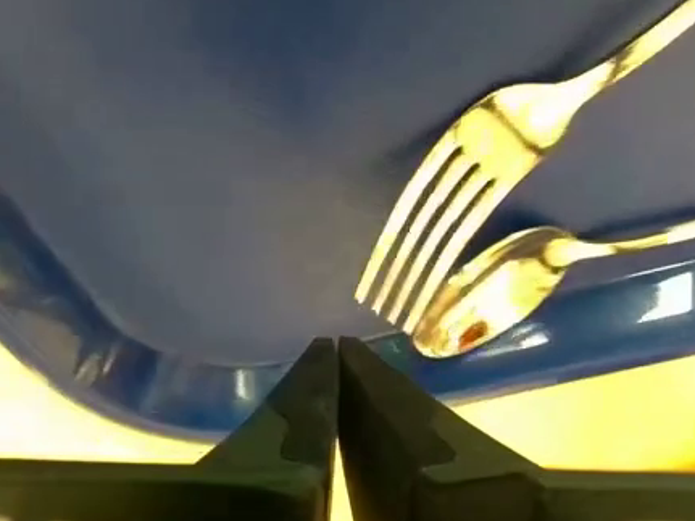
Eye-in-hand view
Of point (299,315) and point (412,166), the one nearer the lens is point (412,166).
By my estimate, point (545,155) is 0.14 m from the camera.
Measured from the camera, the farther of point (611,20) and point (682,184) is point (682,184).
